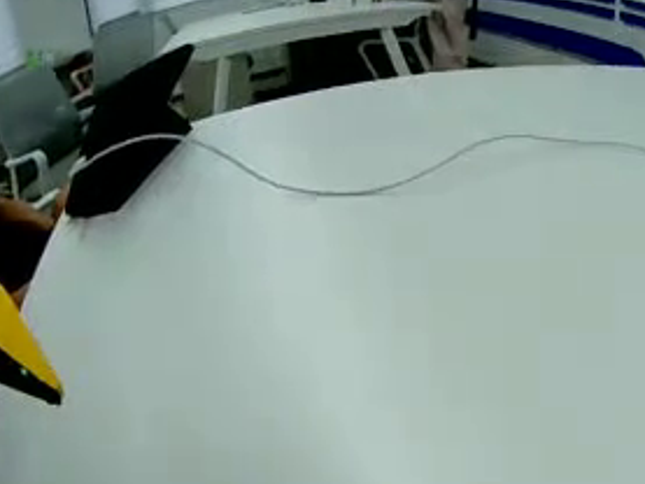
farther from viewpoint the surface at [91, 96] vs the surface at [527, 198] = the surface at [91, 96]
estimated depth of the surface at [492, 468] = 0.168 m
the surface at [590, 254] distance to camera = 0.278 m
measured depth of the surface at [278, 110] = 0.638 m
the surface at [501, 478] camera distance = 0.164 m
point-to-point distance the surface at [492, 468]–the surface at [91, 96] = 2.860 m
